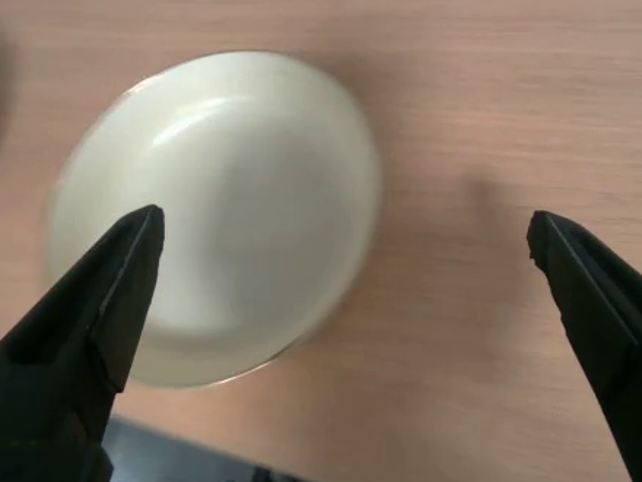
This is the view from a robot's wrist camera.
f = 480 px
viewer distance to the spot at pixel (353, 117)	0.20 metres.
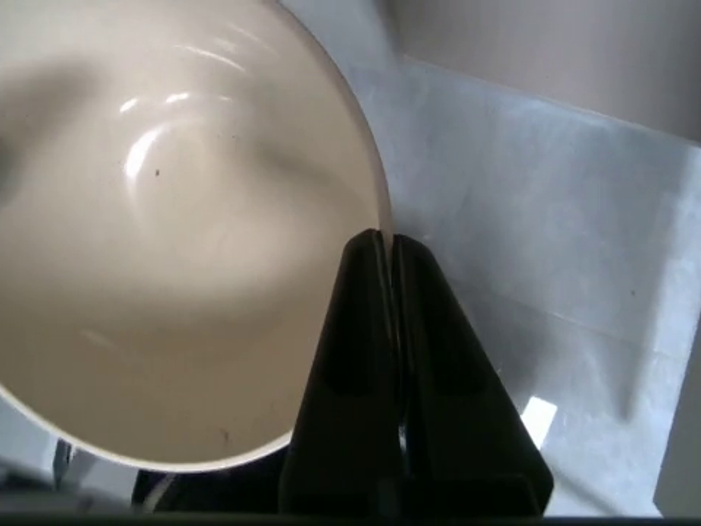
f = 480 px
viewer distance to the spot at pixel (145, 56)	0.16 metres.
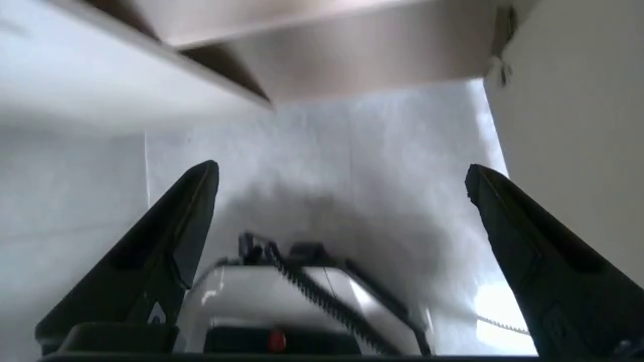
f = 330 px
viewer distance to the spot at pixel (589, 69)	0.26 metres.
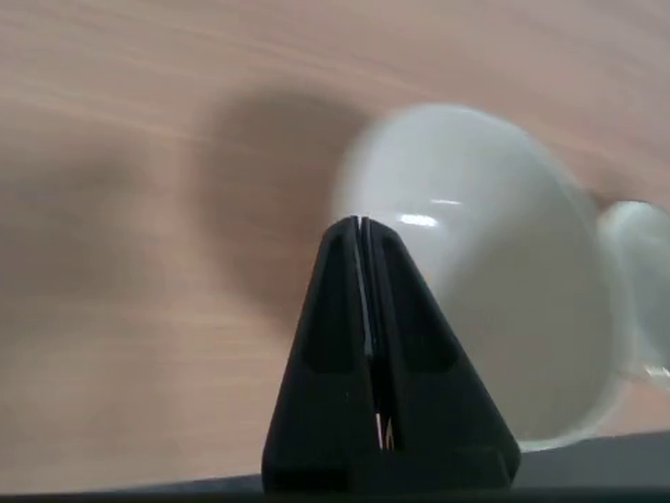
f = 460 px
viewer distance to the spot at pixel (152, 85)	0.22 metres.
